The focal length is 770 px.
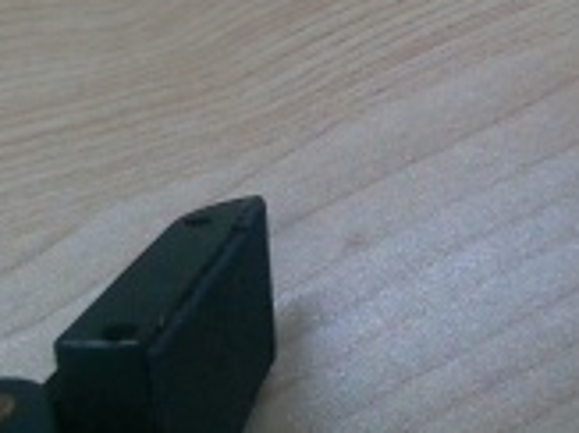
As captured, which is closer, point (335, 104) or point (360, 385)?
point (360, 385)

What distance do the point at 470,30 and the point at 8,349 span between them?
3.46 inches

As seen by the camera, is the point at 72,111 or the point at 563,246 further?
the point at 72,111

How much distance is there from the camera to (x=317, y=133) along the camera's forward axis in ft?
0.415

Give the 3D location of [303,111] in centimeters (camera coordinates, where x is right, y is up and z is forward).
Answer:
(0.3, 1.7, 12.9)

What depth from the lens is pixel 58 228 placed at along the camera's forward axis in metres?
0.126

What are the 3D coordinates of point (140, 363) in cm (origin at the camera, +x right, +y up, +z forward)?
(-1.2, -1.2, 6.9)

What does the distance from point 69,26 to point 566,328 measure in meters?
0.100

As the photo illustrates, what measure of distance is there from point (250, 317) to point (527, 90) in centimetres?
6.4

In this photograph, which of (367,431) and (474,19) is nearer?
(367,431)

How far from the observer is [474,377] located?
0.103m

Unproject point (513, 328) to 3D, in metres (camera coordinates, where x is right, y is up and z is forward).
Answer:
(0.032, -0.016, 0.106)

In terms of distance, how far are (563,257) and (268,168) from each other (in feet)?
0.157

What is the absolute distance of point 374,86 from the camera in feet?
0.423

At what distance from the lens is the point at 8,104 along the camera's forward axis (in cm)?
13.9

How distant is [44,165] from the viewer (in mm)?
132

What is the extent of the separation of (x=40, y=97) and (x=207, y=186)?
0.113 feet

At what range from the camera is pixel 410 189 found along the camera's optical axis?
11.9cm

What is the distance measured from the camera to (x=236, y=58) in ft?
0.447

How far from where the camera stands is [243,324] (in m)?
0.088

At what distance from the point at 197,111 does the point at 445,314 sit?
0.054 meters
